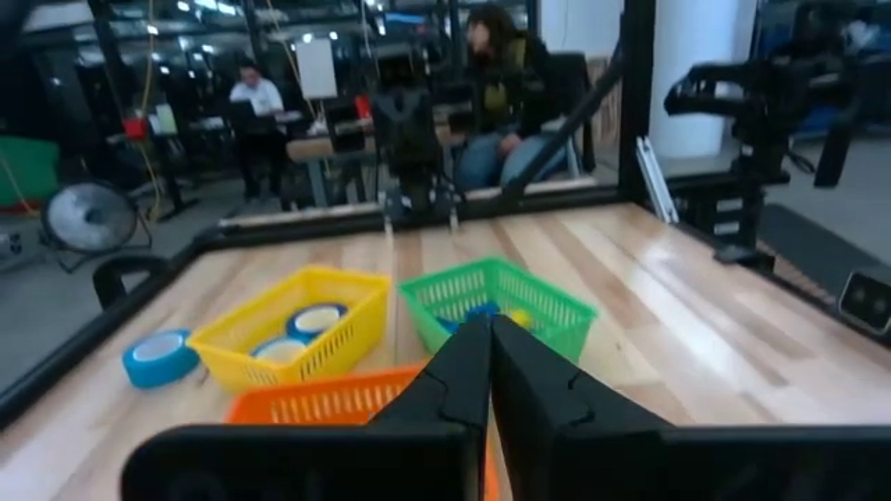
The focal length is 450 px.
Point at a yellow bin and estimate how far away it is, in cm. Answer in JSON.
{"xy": [248, 326], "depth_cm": 41.1}
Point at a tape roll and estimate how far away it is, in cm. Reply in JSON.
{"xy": [159, 359], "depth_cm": 40.2}
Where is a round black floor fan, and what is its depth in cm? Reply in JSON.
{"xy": [91, 215], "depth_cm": 321.0}
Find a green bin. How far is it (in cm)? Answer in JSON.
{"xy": [443, 292], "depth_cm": 44.3}
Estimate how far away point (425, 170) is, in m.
0.722
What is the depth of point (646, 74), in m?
0.705
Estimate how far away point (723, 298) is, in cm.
45.5
